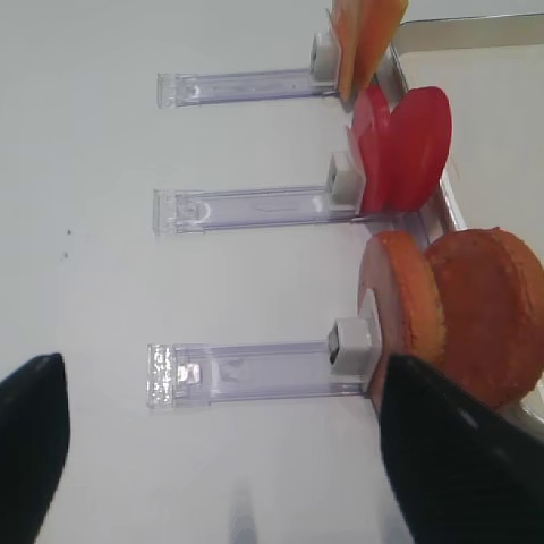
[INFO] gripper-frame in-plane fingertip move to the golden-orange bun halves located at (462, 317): 123 mm to the right, then 67 mm down.
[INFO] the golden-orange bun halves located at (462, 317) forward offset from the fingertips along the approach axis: 146 mm.
